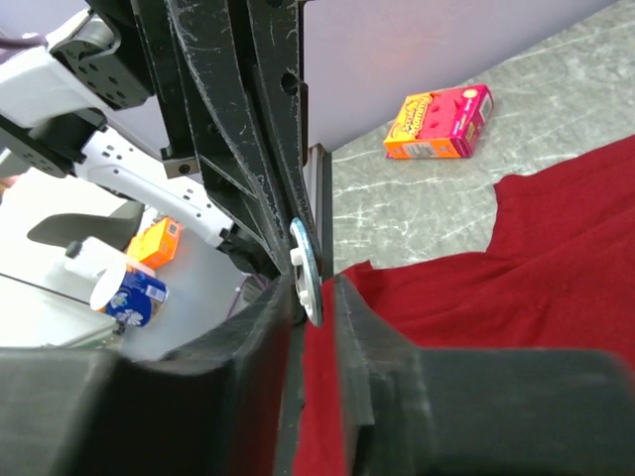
the clothing lateral side relative to the gripper ... right
the clothing forward offset from the gripper tips along the approach axis ... 13.3 centimeters
